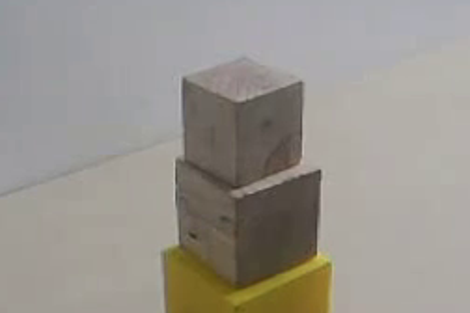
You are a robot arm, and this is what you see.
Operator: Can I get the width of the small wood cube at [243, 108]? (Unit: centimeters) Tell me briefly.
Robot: About 5.2 cm.
